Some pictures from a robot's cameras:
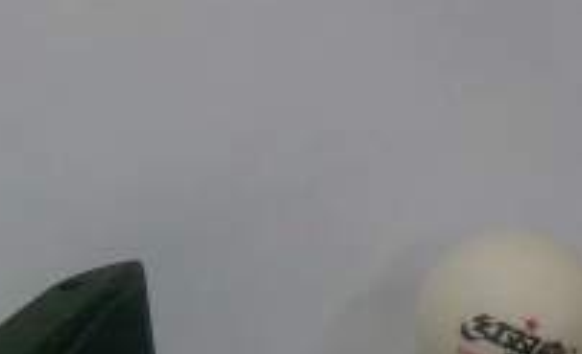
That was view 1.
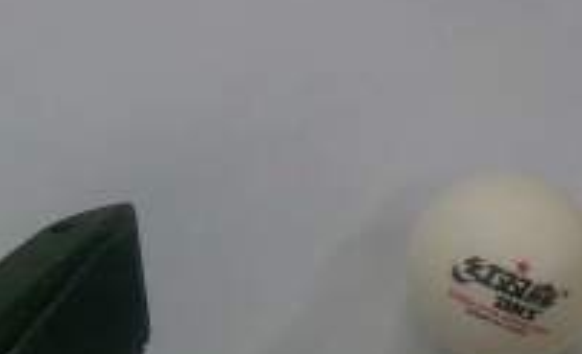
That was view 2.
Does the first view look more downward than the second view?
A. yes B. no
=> B
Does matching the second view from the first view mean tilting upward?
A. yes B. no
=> B
